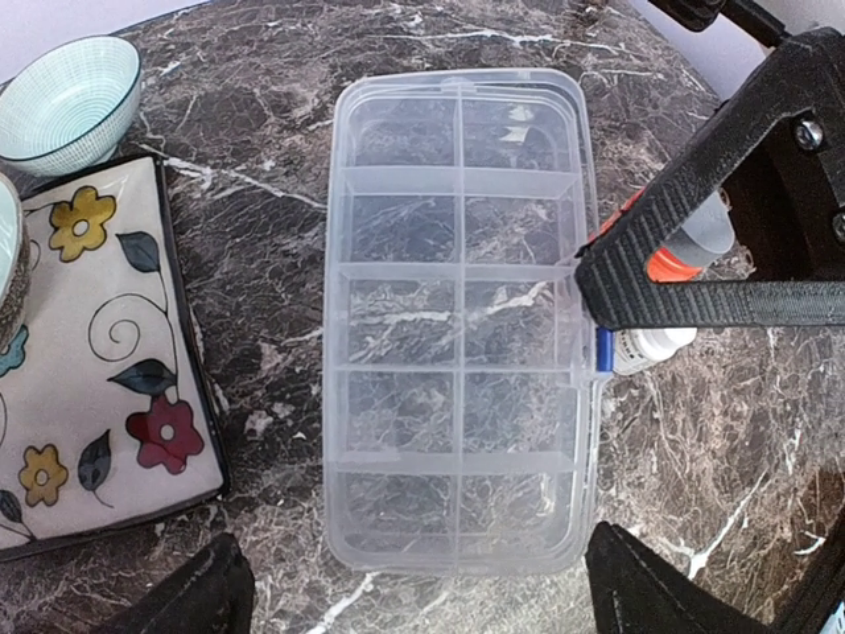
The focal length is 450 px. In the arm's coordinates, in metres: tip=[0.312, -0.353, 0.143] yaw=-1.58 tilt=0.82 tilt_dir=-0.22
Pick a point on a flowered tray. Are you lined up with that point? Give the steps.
Flowered tray: pixel (110, 443)
Spot straight below the gripper: (419, 557)
Gap right in the image: about -0.132 m
Gap up in the image: about 0.030 m
Image right, in the arm's axes = (cos(yaw), sin(yaw)) = (cos(-1.58), sin(-1.58)) = (-0.009, -1.000)
Image up, in the arm's axes = (-sin(yaw), cos(yaw)) = (1.000, -0.009)
Move = gap right * image right + gap up * image up = -0.132 * (-0.009, -1.000) + 0.030 * (1.000, -0.009) = (0.031, 0.132) m
New position = tip + move = (0.312, -0.353) + (0.031, 0.132) = (0.343, -0.221) m
Length of the move = sqrt(0.031^2 + 0.132^2) = 0.136 m
Lined up (within 0.02 m)? 0.136 >= 0.02, so no
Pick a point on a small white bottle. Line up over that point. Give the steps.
Small white bottle: pixel (638, 349)
Spot straight below the gripper: (419, 557)
Gap right in the image: about 0.147 m
Gap up in the image: about 0.085 m
Image right, in the arm's axes = (cos(yaw), sin(yaw)) = (cos(-1.58), sin(-1.58)) = (-0.009, -1.000)
Image up, in the arm's axes = (-sin(yaw), cos(yaw)) = (1.000, -0.009)
Move = gap right * image right + gap up * image up = 0.147 * (-0.009, -1.000) + 0.085 * (1.000, -0.009) = (0.084, -0.148) m
New position = tip + move = (0.312, -0.353) + (0.084, -0.148) = (0.396, -0.501) m
Length of the move = sqrt(0.084^2 + (-0.148)^2) = 0.170 m
Lined up before moving (within 0.02 m)? 0.170 >= 0.02, so no
